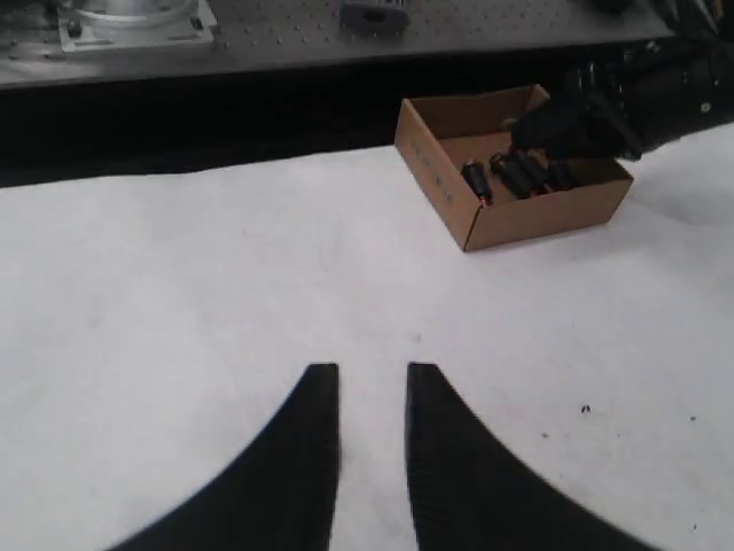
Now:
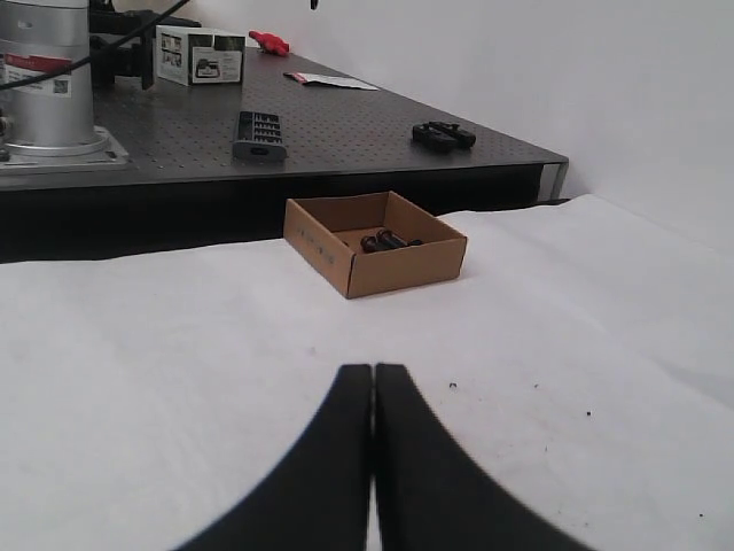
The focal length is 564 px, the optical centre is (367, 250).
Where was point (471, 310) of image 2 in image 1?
[621, 280]
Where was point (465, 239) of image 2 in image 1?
[630, 180]
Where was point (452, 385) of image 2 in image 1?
[585, 409]
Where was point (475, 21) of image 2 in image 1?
out of view
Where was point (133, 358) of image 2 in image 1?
[215, 332]
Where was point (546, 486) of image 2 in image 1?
out of view
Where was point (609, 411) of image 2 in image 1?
out of view
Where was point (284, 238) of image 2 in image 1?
[395, 146]
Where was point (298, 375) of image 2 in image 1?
[398, 375]
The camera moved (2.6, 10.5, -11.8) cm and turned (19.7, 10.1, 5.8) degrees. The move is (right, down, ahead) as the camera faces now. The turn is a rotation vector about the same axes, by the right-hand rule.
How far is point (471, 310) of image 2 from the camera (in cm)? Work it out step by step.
Match in image 1: (621, 280)
Lens distortion: small
Corrected for the turn = (621, 280) rotated by (-19.7, -10.1, -5.8) degrees = (534, 456)
Shift in y = 456 − 310 = 146 px
Pixels from centre = 456 − 250 = 206 px
Depth = (focal length × move down − pixels from centre × move ahead) / shift = (564 × 10.5 − 206 × (-11.8)) / 146 = (5922 − (-2430.8)) / 146 = 8352.8 / 146 = 57.2 cm
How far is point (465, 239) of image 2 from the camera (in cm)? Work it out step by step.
Match in image 1: (630, 180)
Lens distortion: small
Corrected for the turn = (630, 180) rotated by (-19.7, -10.1, -5.8) degrees = (520, 354)
Shift in y = 354 − 239 = 115 px
Pixels from centre = 354 − 250 = 104 px
Depth = (focal length × move down − pixels from centre × move ahead) / shift = (564 × 10.5 − 104 × (-11.8)) / 115 = (5922 − (-1227.2)) / 115 = 7149.2 / 115 = 62.2 cm
